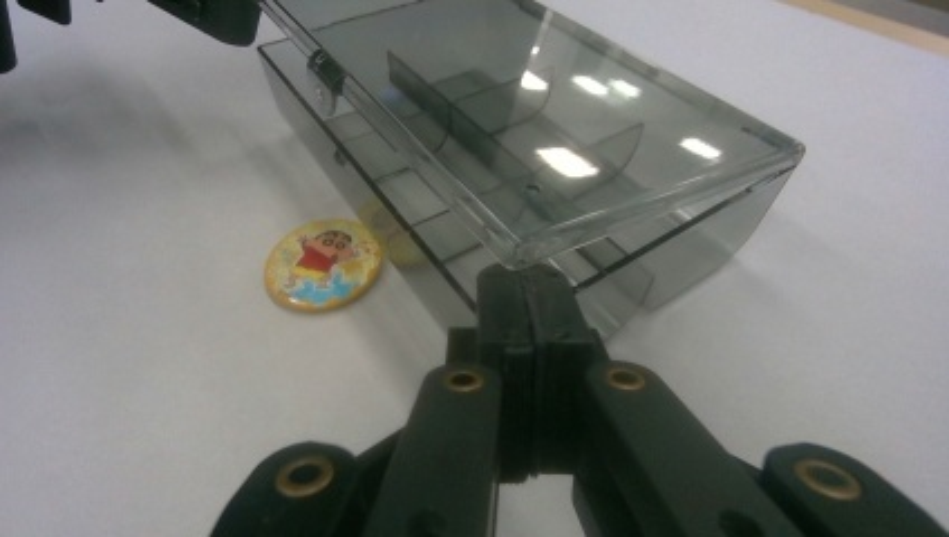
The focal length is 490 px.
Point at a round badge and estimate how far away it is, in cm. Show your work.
Location: (325, 262)
Opposite edges: (267, 265), (379, 265)
Size in pixels = 379 - 267 = 112 px
Physical size ≈ 4.2 cm
Depth = focal length · physical size / size in pixels = 490 · 4.2 / 112 = 18.4 cm
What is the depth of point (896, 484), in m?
0.138
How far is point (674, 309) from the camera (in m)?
0.177
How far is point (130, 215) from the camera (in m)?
0.207
